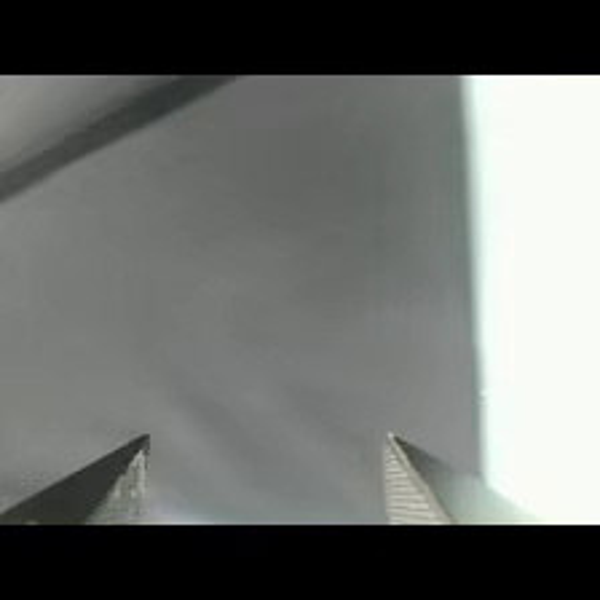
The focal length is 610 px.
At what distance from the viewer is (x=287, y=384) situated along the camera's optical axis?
0.866 ft

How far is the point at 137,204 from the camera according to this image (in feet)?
0.894

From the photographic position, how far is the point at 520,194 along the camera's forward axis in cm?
19.1

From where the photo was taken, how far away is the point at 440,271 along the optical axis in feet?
0.697

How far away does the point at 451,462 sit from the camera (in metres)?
0.236

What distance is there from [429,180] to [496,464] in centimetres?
10.6

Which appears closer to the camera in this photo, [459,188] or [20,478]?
[459,188]

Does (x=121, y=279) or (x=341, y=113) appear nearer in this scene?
(x=341, y=113)

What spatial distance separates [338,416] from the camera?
0.841ft

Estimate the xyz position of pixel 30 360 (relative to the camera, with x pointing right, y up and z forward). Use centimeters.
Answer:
(-13.3, -1.6, 35.6)

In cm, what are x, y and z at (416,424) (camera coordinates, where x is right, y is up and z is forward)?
(6.1, -3.6, 23.9)

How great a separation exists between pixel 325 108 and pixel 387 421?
121mm

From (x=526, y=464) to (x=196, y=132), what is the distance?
17.6cm

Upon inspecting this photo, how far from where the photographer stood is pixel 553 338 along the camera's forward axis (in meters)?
0.201

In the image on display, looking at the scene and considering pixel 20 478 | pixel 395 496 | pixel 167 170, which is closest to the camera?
pixel 395 496

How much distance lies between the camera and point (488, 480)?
0.231 m

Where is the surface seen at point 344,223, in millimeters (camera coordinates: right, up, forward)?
(31, 40, 225)

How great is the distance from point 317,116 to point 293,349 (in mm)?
93

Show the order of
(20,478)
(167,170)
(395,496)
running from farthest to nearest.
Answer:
1. (20,478)
2. (167,170)
3. (395,496)

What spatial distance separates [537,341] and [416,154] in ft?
0.242

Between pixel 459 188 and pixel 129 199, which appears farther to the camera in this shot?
pixel 129 199

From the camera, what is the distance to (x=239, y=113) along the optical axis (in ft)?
0.756

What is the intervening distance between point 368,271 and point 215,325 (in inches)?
3.11
